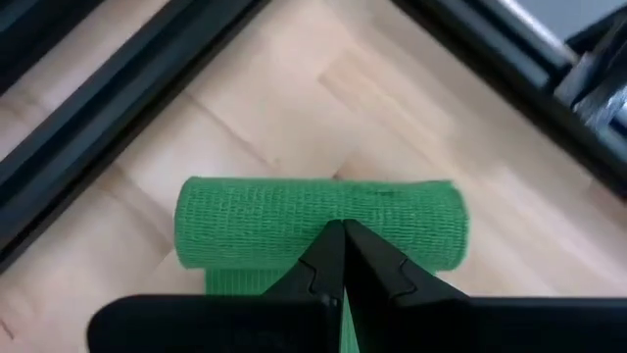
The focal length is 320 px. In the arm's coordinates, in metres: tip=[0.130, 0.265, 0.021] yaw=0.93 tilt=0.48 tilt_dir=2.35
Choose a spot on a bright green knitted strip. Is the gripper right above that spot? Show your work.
Bright green knitted strip: at (249, 221)
Where the gripper would land: (331, 231)
Error right in the picture: about -0.034 m
Error up in the picture: about 0.005 m
Picture right, in the arm's axes = (cos(yaw), sin(yaw)) = (cos(0.93), sin(0.93)) = (0.598, 0.802)
Picture up, in the arm's axes = (-sin(yaw), cos(yaw)) = (-0.802, 0.598)
Move = error right * picture right + error up * picture up = -0.034 * (0.598, 0.802) + 0.005 * (-0.802, 0.598) = (-0.024, -0.024) m
Target = tip + move = (0.130, 0.265) + (-0.024, -0.024) = (0.106, 0.241) m
Length of the move = sqrt((-0.024)^2 + (-0.024)^2) = 0.034 m
Lined up (within 0.02 m)? 0.034 >= 0.02, so no
